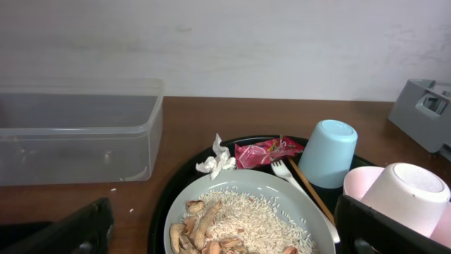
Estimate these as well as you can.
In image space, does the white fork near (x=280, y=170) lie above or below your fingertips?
Above
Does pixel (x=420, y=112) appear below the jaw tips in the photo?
No
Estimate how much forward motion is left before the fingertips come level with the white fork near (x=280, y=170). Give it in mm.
Approx. 229 millimetres
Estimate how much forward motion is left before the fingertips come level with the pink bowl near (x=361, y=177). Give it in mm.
Approx. 181 millimetres
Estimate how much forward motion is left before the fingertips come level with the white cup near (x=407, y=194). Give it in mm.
Approx. 109 millimetres
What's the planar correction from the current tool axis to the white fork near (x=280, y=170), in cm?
8.8 centimetres right, 15.1 centimetres down
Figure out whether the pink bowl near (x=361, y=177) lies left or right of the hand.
Right
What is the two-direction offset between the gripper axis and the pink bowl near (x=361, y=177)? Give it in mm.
187 millimetres right, 128 millimetres down
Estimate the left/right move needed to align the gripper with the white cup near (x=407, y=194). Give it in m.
0.187 metres right
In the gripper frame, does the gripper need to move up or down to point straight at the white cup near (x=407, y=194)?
Down
